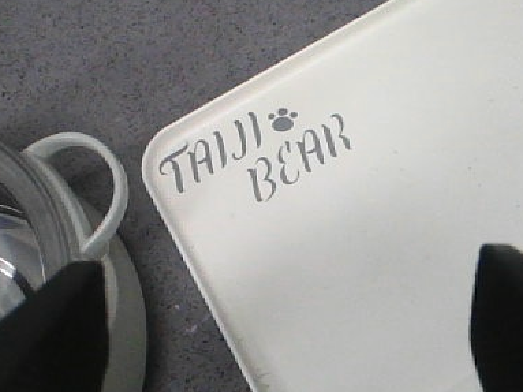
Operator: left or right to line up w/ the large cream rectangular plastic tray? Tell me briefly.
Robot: Right!
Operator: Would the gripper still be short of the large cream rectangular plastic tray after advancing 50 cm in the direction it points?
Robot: No
